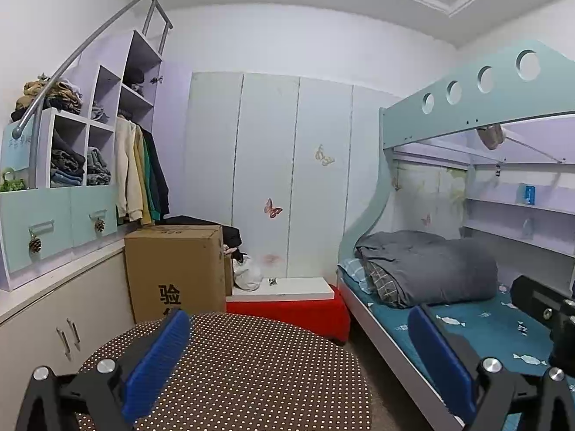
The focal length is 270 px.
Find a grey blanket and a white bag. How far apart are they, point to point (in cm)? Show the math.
Grey blanket: pixel (429, 269), depth ≈ 137.2 cm
White bag: pixel (248, 275), depth ≈ 166.2 cm
Gap across the image ≈ 105.8 cm
Depth gap = 166.2 − 137.2 = 29.0 cm
Distance = √(gap across the image² + depth gap²) = √(105.8² + 29.0²) = 109.7 cm
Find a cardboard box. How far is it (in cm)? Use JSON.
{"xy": [175, 265], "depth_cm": 111.7}
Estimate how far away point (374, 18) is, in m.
1.695
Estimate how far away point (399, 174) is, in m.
1.920
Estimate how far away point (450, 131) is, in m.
1.052
